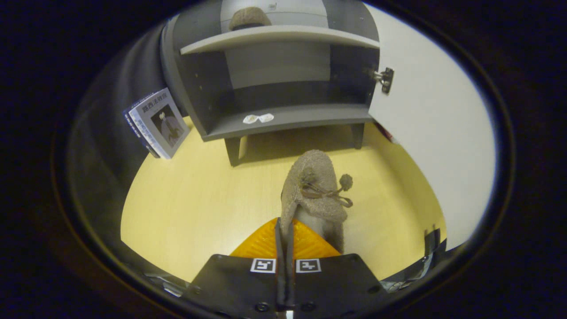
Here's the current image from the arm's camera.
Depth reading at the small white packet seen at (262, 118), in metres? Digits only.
0.260

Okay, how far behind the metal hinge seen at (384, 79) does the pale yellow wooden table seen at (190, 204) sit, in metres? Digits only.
0.111

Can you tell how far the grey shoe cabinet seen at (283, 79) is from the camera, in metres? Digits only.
0.448

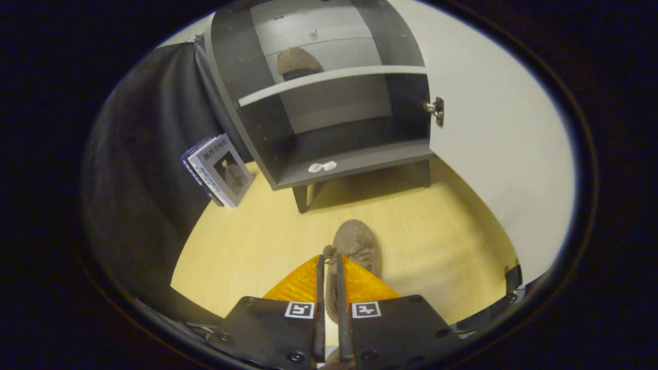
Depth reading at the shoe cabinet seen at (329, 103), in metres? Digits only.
0.506

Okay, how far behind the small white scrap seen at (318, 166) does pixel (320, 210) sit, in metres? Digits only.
0.067

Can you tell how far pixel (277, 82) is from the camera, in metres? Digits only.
0.398

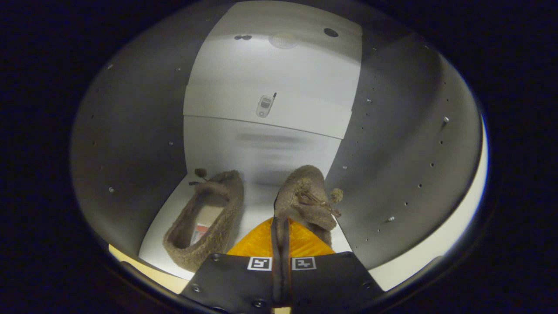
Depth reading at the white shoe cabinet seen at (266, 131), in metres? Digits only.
0.272

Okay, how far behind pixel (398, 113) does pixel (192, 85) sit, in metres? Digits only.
0.059

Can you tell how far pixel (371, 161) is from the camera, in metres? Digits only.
0.201

